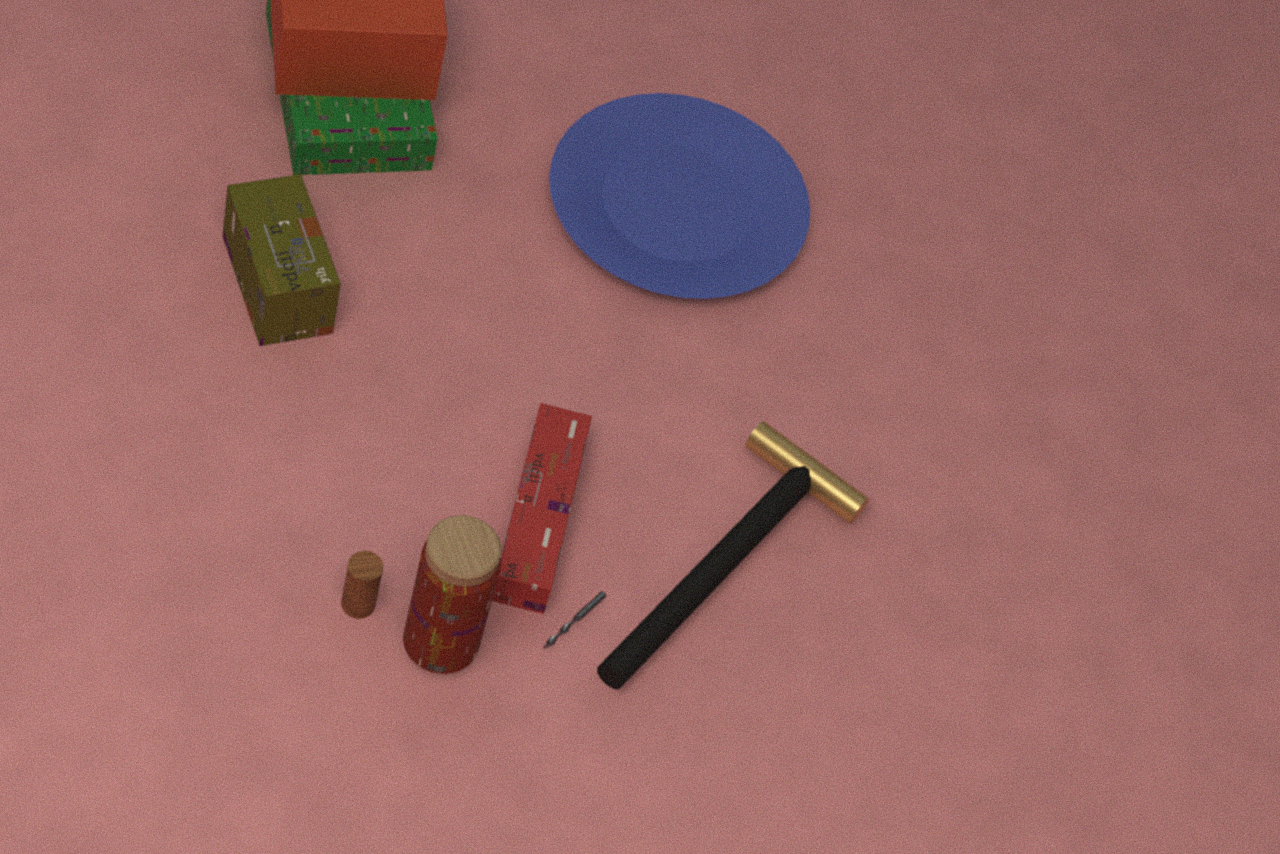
### Is it more than 4.4 feet from the camera to the jar at (452, 594)?
Yes

### the depth at pixel (477, 58), in feet? Spell it out.
Eight feet

### Is distance camera to the box at (280, 259) smaller than 10 feet?
Yes

### Kindly provide the distance between pixel (477, 58) and the hammer at (736, 545). I need it in feet. Spell it out.
Two feet

### For this image, determine the depth of the hammer at (736, 545). I need it in feet. Spell it out.
Seven feet

### please estimate depth for pixel (369, 75)
I need it in feet. Spell it out.
Eight feet

### Which has the larger distance to the camera, pixel (326, 644) or pixel (957, 214)?
Pixel (957, 214)

